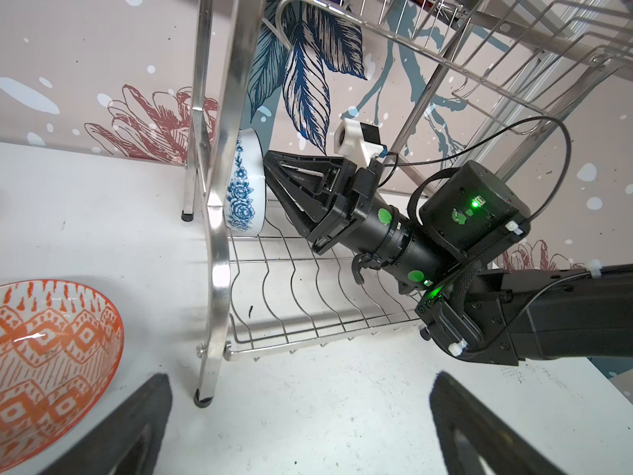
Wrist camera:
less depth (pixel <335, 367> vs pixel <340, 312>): pixel <335, 367>
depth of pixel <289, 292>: 35.9 centimetres
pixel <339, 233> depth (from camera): 25.2 centimetres
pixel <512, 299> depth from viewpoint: 23.8 centimetres
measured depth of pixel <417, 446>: 28.9 centimetres
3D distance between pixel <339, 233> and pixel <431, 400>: 16.4 centimetres
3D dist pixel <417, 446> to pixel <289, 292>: 20.6 centimetres
